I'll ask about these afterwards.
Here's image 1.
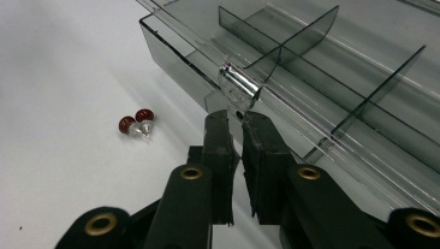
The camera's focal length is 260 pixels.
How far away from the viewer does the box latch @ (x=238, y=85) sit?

Roughly 0.103 m

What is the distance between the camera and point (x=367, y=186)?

Roughly 0.139 m

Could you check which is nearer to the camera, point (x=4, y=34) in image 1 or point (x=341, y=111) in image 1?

Point (x=341, y=111) in image 1

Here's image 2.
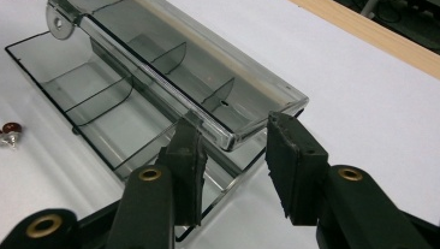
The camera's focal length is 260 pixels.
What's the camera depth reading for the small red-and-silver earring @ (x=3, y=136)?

Roughly 0.182 m

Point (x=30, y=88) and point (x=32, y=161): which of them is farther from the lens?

Point (x=30, y=88)

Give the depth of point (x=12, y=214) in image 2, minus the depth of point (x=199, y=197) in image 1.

0.102 m

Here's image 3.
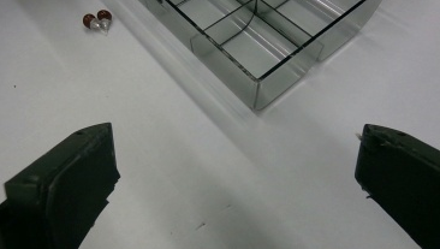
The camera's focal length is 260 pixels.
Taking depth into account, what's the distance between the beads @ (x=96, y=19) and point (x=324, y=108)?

Roughly 0.189 m

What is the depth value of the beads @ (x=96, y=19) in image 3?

Roughly 0.208 m

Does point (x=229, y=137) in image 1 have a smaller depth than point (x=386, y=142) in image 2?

Yes

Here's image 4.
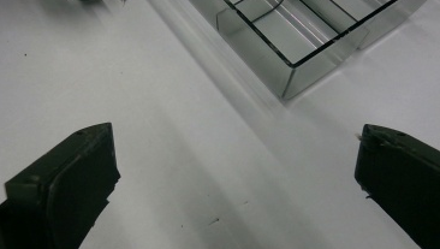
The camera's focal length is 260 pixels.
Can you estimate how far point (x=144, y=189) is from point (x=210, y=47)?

Roughly 0.100 m

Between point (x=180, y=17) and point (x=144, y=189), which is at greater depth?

Point (x=180, y=17)

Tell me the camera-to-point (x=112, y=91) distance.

Roughly 0.167 m

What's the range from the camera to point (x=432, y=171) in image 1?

Roughly 0.140 m

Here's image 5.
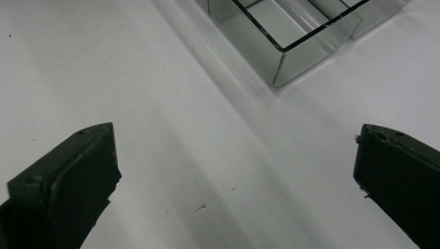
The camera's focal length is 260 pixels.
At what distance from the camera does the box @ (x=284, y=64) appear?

Roughly 0.126 m

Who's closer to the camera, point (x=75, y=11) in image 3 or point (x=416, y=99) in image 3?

Point (x=416, y=99) in image 3

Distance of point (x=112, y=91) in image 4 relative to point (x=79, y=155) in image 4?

Roughly 0.113 m

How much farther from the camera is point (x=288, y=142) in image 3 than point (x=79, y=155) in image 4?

0.103 m

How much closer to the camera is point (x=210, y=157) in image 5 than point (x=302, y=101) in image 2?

0.045 m

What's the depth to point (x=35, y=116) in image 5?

Roughly 0.154 m

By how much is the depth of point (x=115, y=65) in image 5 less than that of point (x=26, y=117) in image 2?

0.036 m

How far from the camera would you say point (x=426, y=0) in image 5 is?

Roughly 0.179 m

